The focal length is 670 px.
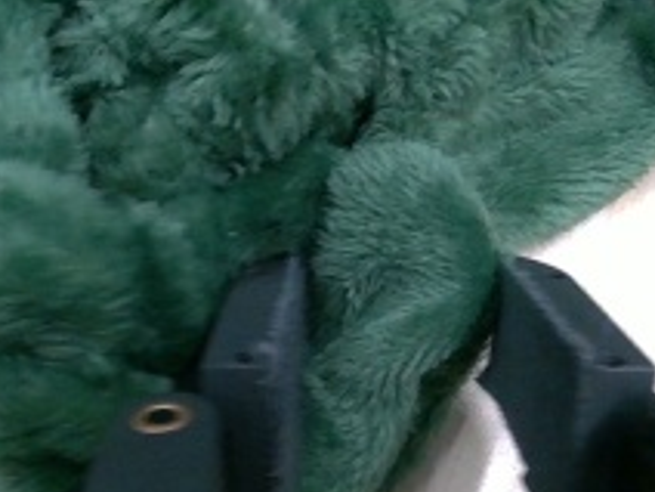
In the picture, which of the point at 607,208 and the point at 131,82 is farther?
the point at 607,208

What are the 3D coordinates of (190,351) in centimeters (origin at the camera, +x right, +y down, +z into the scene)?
(-1.7, 1.3, 8.2)

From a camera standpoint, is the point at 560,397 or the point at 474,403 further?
the point at 474,403

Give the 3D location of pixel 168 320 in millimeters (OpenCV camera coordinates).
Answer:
(-19, 9, 81)

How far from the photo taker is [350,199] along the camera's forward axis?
0.291 feet

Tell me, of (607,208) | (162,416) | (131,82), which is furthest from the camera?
(607,208)

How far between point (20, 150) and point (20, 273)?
0.016 meters

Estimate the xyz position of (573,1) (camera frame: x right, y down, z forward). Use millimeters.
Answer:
(37, -36, 100)

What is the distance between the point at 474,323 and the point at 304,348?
23 mm

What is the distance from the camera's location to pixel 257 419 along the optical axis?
6.8cm

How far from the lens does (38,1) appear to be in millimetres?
87

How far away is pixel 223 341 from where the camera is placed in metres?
0.072

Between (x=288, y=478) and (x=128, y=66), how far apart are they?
0.180 ft

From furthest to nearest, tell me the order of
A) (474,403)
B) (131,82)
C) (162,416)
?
(474,403)
(131,82)
(162,416)

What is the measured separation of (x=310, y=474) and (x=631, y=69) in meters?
0.083

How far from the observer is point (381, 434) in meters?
0.085

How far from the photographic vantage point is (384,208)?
0.087 m

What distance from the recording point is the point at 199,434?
63 mm

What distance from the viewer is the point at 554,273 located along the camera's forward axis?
0.086m

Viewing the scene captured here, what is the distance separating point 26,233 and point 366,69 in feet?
0.156

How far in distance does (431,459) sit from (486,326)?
33 mm

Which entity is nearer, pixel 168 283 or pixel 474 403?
pixel 168 283

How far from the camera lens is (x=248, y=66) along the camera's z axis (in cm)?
8.6
